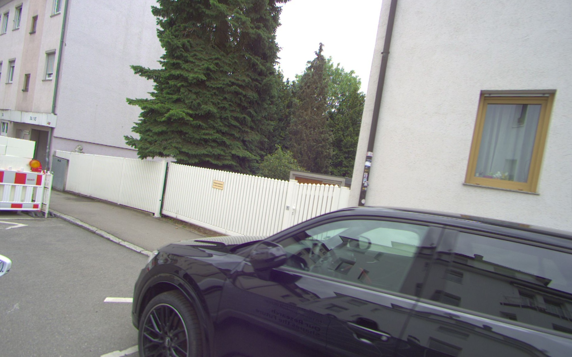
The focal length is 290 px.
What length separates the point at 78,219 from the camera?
724 centimetres

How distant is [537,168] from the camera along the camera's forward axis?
4037 millimetres

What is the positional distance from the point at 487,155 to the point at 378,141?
160cm

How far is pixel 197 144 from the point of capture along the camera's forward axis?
9239 millimetres

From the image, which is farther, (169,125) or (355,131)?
(355,131)

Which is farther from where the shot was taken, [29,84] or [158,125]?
[29,84]

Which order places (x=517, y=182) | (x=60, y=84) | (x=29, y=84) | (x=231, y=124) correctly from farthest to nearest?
(x=29, y=84) > (x=60, y=84) > (x=231, y=124) > (x=517, y=182)

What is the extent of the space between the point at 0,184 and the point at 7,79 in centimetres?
1455

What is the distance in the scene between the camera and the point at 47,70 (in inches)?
533

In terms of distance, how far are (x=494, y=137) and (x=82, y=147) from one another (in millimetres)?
14618

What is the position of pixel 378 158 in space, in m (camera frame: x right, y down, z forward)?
(1.56, -0.46, 5.02)

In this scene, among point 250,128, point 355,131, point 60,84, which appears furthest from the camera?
point 355,131

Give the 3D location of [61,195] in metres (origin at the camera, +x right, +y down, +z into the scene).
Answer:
(-8.51, 0.33, 11.09)

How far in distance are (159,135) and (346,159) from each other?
21490 mm

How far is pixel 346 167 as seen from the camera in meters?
27.9

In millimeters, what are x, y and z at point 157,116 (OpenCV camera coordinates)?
(-4033, -2089, 9107)

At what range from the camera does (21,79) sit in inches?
590

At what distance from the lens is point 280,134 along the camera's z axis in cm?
2409

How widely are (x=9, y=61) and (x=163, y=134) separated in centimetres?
1452

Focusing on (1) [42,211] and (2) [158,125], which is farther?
(2) [158,125]

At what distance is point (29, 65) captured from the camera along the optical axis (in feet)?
47.8

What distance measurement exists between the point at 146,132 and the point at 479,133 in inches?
338

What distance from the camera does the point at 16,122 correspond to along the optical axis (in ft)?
45.4
